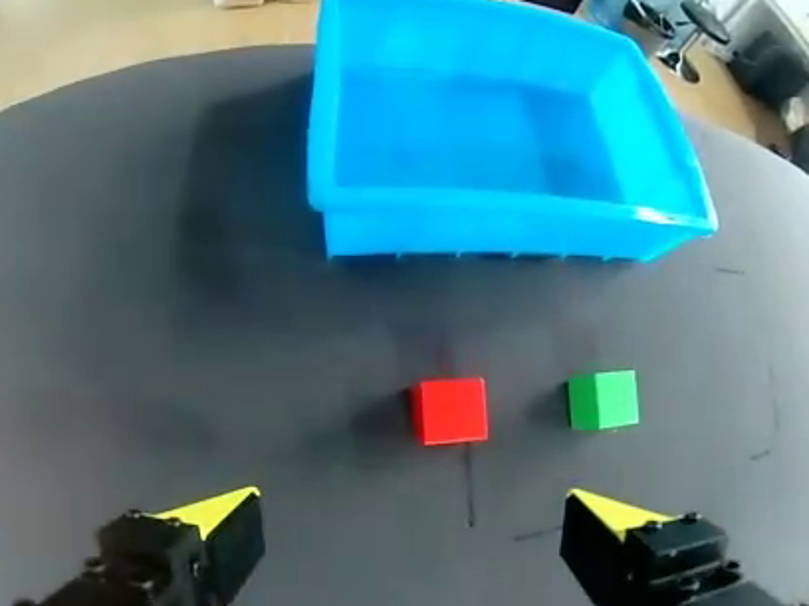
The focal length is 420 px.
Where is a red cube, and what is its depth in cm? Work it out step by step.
Position in the image: (447, 410)
Endpoints: (447, 378), (450, 443)
Size in the image = √((450 - 447)² + (443 - 378)²) = 65 px
Physical size ≈ 3.0 cm
Distance from the camera = focal length · physical size / size in the image = 420 · 3.0 / 65 = 19.4 cm
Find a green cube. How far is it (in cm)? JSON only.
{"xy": [601, 401], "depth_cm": 20.1}
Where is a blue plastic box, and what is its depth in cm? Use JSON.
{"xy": [492, 230], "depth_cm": 20.1}
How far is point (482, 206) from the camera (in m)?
0.17
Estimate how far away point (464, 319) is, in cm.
22.9
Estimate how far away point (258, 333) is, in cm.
21.0
